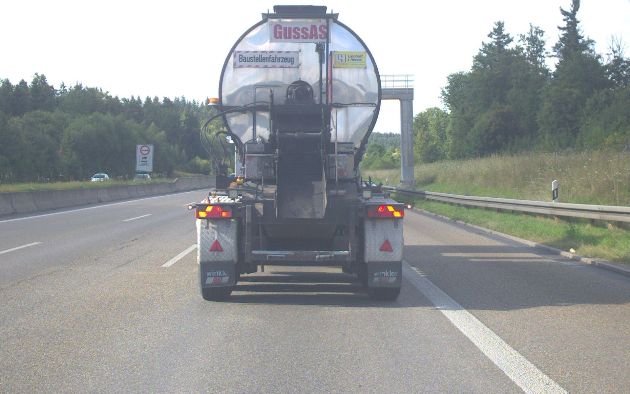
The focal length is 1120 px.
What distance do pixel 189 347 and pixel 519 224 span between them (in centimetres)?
2079

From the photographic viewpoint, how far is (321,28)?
44.8 feet

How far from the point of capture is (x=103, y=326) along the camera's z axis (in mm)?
11269

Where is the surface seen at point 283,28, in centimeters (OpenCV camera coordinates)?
(-35, -198, 1364)

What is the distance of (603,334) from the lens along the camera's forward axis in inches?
432

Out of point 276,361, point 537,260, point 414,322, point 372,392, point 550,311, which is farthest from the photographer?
point 537,260

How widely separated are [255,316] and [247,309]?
2.13 ft

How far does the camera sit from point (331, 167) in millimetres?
13393

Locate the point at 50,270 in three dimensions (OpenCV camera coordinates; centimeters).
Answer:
(-414, 121, 1775)

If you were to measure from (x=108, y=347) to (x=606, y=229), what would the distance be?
17.6 meters

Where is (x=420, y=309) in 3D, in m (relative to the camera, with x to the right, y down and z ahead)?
(1.24, 1.33, 12.94)

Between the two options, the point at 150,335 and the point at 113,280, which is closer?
the point at 150,335

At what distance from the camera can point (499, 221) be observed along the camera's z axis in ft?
106

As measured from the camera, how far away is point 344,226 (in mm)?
13002

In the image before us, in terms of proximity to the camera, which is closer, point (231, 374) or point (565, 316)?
point (231, 374)

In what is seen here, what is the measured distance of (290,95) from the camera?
13.8 metres

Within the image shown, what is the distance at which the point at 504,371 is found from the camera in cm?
884

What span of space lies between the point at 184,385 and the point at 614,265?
1237 cm

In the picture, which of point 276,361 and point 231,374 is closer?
point 231,374

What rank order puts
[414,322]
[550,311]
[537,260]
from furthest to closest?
1. [537,260]
2. [550,311]
3. [414,322]

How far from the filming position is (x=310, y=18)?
1361 cm

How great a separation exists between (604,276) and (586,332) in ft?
21.8

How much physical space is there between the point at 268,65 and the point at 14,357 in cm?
547
